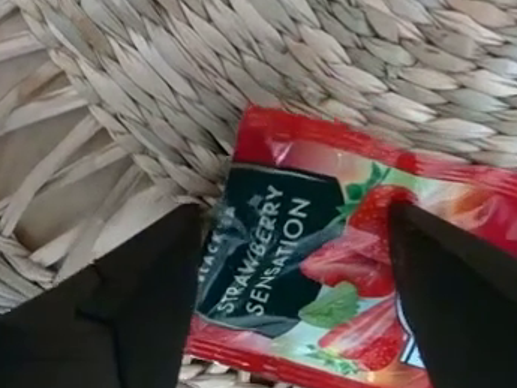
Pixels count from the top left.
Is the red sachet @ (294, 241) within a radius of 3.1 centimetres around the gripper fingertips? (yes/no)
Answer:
Yes
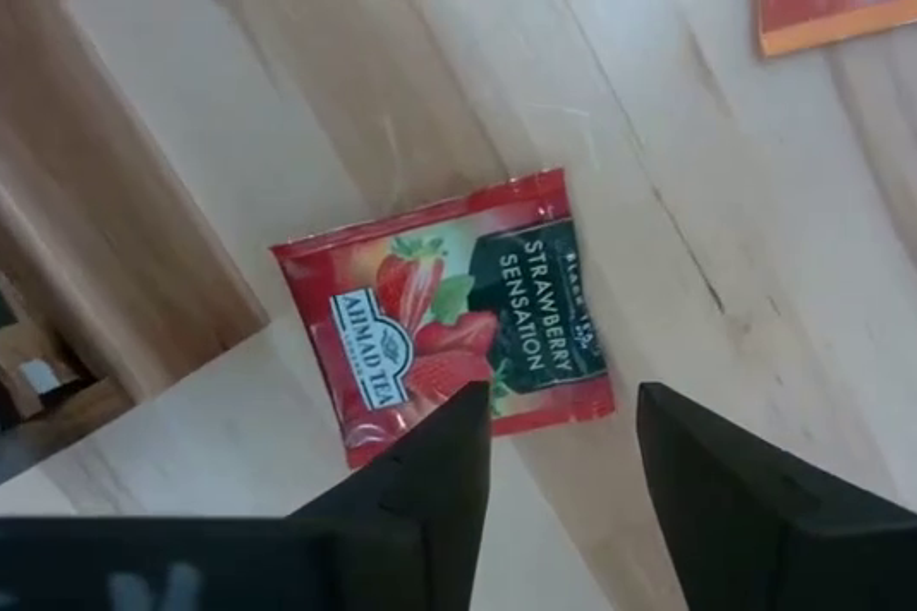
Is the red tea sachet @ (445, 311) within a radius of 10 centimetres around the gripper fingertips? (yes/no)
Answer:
Yes
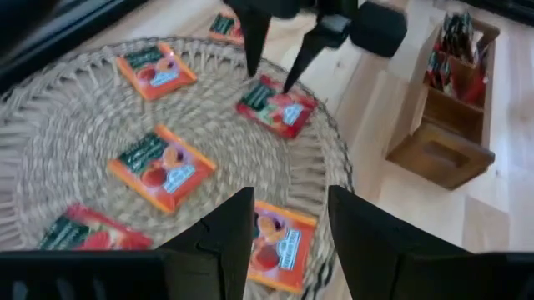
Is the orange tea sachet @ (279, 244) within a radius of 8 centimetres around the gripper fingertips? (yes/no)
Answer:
No
